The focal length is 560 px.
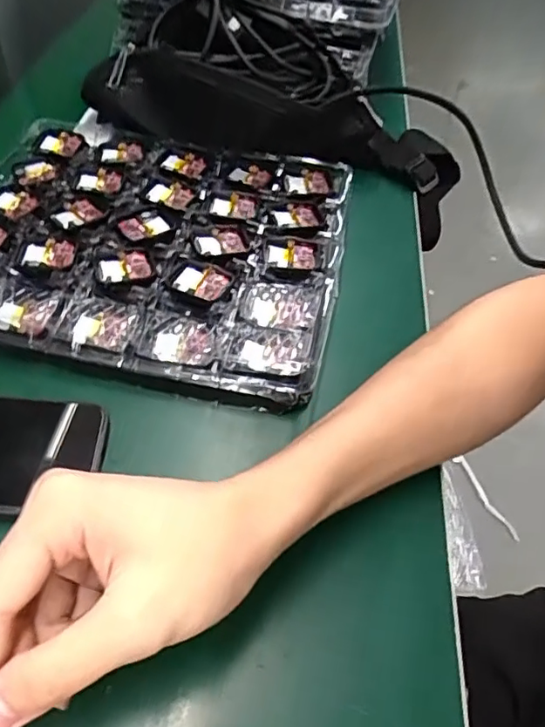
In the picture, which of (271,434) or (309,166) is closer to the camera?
(271,434)

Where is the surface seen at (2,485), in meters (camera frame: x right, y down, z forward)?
(-0.142, 0.064, 0.277)

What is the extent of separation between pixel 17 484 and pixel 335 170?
1.250 ft

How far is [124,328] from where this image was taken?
372 mm

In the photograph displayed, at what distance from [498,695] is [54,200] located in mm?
505

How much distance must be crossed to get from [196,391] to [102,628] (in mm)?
181

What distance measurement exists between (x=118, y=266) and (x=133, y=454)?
0.143 m

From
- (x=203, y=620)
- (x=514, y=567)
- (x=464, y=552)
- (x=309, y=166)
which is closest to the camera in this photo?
(x=203, y=620)

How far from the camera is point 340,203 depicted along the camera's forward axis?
48.9cm

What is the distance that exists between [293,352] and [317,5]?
0.443 metres

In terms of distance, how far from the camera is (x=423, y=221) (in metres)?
0.614

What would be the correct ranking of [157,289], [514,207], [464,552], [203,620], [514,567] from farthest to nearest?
1. [514,207]
2. [514,567]
3. [464,552]
4. [157,289]
5. [203,620]

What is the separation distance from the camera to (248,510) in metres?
0.230

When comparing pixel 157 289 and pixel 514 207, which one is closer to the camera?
pixel 157 289

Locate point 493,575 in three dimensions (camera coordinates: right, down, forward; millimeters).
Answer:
(486, 473, 1249)

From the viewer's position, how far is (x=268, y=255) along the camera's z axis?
44.3 centimetres

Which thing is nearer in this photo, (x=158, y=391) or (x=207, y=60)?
(x=158, y=391)

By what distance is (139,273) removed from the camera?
404 millimetres

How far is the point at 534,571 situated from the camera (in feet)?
4.067

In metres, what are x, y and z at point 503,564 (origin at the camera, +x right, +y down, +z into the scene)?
(0.509, 0.448, 1.255)

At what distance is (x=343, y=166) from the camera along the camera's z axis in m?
0.517

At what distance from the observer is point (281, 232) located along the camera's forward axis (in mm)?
451

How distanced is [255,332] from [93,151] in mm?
271
